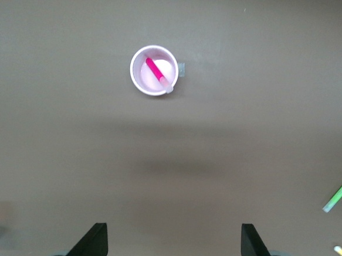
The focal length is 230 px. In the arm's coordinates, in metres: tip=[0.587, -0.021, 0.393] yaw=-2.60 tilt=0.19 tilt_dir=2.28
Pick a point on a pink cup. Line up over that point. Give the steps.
Pink cup: at (137, 79)
Going straight down, the gripper lands at: (179, 123)
Offset right in the picture ~ -0.084 m
Offset up in the picture ~ 0.107 m
Picture right, in the arm's axes = (cos(yaw), sin(yaw)) = (cos(-2.60), sin(-2.60)) = (-0.857, -0.516)
Picture up, in the arm's axes = (-sin(yaw), cos(yaw)) = (0.516, -0.857)
Move = offset right * picture right + offset up * picture up = -0.084 * (-0.857, -0.516) + 0.107 * (0.516, -0.857) = (0.127, -0.048) m
Goal = tip + move = (0.587, -0.021) + (0.127, -0.048) = (0.714, -0.069) m
Length of the move = sqrt(0.127**2 + (-0.048)**2) = 0.136 m
Lined up to begin with (within 0.02 m)? 0.136 >= 0.02, so no
